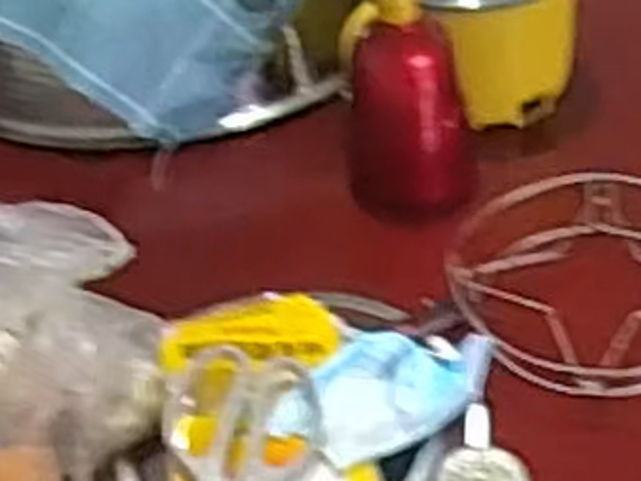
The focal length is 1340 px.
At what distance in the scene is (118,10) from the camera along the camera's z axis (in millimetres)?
1074

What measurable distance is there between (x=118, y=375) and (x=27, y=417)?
0.264ft

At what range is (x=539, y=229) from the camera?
3.149 ft

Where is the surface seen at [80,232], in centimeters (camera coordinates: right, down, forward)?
(-14.9, -0.5, 83.6)

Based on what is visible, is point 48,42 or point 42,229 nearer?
point 42,229

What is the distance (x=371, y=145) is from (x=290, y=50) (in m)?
0.198

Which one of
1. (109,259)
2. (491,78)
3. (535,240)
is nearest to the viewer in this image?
(109,259)

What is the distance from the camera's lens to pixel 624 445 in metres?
0.836

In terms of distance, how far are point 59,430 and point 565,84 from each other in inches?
20.37

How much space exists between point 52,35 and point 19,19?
4.0 cm

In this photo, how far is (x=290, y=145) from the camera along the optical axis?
1.139 metres

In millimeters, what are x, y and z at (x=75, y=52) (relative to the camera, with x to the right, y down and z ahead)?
(-198, -152, 1073)

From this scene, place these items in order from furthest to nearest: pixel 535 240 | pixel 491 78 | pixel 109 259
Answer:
1. pixel 491 78
2. pixel 535 240
3. pixel 109 259

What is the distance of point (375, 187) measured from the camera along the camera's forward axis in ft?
3.333

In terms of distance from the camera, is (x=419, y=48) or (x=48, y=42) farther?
(x=48, y=42)

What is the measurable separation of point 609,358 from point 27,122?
553 mm

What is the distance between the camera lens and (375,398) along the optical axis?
0.838 m

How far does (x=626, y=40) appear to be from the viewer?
45.70 inches

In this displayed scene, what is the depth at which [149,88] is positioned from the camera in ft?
3.599

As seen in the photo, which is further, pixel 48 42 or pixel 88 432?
pixel 48 42

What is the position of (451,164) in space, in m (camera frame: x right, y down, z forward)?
(0.098, -0.057, 1.001)

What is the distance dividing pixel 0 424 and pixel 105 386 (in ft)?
0.250

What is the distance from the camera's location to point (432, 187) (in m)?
1.008
